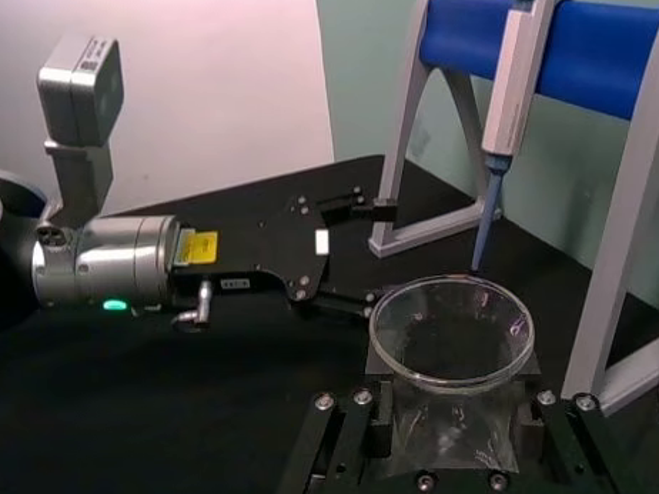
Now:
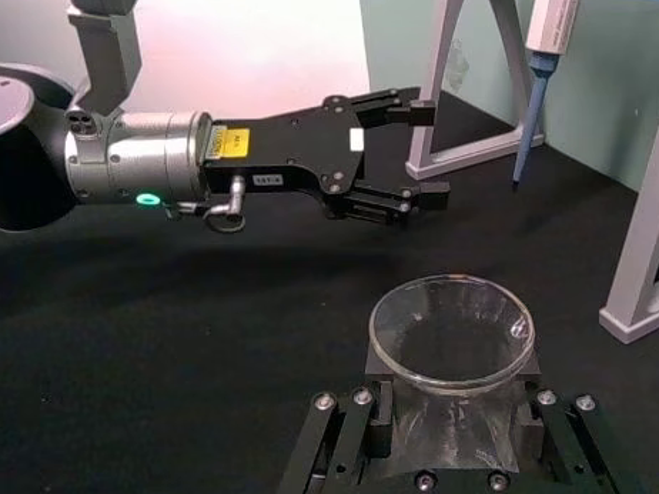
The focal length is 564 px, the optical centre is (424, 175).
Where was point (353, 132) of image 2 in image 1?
[318, 233]
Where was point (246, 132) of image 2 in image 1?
[214, 235]
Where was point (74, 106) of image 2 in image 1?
[45, 222]
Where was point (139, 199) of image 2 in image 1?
[105, 305]
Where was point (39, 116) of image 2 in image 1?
[5, 226]
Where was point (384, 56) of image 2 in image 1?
[349, 124]
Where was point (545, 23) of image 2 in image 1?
[499, 126]
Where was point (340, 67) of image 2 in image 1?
[303, 134]
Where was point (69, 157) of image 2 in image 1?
[36, 268]
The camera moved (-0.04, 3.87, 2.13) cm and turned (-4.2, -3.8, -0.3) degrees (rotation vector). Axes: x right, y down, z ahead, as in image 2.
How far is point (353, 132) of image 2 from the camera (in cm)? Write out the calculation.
Same point in image 1: (318, 233)
Lens distortion: small
Corrected for the turn = (318, 233) rotated by (4.2, 3.8, 0.3) degrees = (357, 191)
Parallax in y = 191 − 132 = 59 px
Pixels from centre = 191 − 175 = 16 px
Depth = (focal length × move down − pixels from centre × move ahead) / parallax = (564 × 3.87 − 16 × 2.13) / 59 = (2182.68 − 34.08) / 59 = 2148.6 / 59 = 36.4 cm
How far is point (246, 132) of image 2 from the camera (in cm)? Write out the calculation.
Same point in image 1: (214, 235)
Lens distortion: small
Corrected for the turn = (214, 235) rotated by (4.2, 3.8, 0.3) degrees = (256, 192)
Parallax in y = 192 − 132 = 60 px
Pixels from centre = 192 − 175 = 17 px
Depth = (focal length × move down − pixels from centre × move ahead) / parallax = (564 × 3.87 − 17 × 2.13) / 60 = (2182.68 − 36.21) / 60 = 2146.47 / 60 = 35.8 cm
